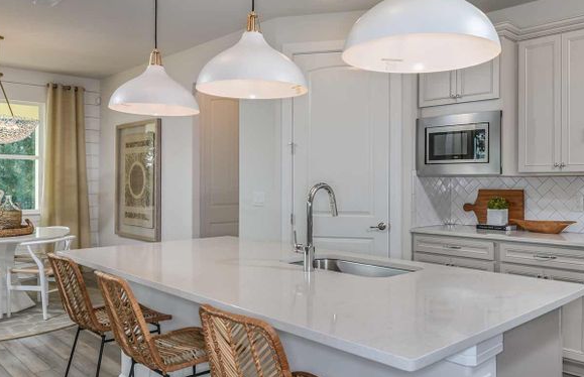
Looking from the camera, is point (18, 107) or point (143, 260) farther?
point (18, 107)

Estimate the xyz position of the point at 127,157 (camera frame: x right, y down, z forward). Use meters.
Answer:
(-2.03, -0.38, 6.56)

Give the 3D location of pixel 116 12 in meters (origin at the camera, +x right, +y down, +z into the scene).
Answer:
(-1.43, -1.43, 4.28)

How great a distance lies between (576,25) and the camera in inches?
137

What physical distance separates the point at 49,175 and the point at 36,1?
10.1ft

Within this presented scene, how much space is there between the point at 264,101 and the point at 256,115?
0.15 meters

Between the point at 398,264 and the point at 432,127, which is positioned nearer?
the point at 398,264

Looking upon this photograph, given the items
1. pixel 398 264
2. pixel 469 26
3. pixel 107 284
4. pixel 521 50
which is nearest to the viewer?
pixel 469 26

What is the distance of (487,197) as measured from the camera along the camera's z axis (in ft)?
13.9

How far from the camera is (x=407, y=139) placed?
4.14 metres

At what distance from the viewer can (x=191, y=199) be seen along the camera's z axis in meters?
5.47

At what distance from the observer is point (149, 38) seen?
201 inches

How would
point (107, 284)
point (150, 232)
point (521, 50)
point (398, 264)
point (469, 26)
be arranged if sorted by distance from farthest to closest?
point (150, 232) > point (521, 50) > point (398, 264) > point (107, 284) > point (469, 26)

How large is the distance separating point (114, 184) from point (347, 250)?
382 cm

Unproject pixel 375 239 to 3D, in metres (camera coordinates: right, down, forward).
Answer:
(0.65, 0.39, 4.16)

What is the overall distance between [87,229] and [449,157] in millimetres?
4845

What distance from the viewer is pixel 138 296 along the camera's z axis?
299cm

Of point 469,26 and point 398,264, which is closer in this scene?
point 469,26

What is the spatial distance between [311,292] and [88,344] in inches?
109

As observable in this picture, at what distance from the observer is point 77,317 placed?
255 centimetres

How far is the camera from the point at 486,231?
3.91 meters

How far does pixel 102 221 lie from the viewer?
7112mm

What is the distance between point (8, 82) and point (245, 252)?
199 inches
